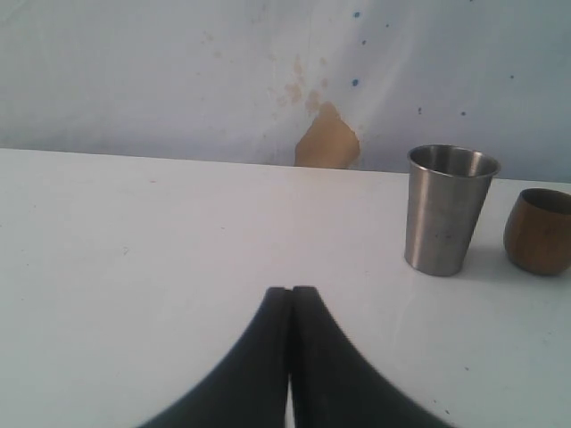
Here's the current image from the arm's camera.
how long is the steel tumbler
Use mm. I'd say 144 mm.
Please work out how wide the steel tumbler is. Use mm. I'd estimate 72 mm.
How far back from the lens is the steel tumbler? Use mm. Around 436 mm.
The wooden cup — depth? Use mm. Its depth is about 455 mm.
